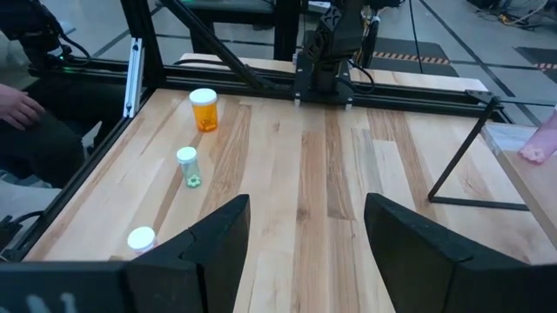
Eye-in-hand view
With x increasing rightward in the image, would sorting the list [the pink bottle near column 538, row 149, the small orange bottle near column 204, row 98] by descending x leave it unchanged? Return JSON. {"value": "yes"}
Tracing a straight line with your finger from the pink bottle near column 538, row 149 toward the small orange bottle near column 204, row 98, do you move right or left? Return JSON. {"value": "left"}
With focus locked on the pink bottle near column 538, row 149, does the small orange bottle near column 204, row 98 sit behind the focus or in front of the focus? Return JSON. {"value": "behind the focus"}
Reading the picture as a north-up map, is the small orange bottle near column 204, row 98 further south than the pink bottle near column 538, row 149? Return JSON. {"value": "no"}
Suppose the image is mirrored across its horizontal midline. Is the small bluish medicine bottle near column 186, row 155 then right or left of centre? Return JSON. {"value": "left"}
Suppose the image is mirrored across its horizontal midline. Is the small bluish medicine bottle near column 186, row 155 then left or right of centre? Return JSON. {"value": "left"}
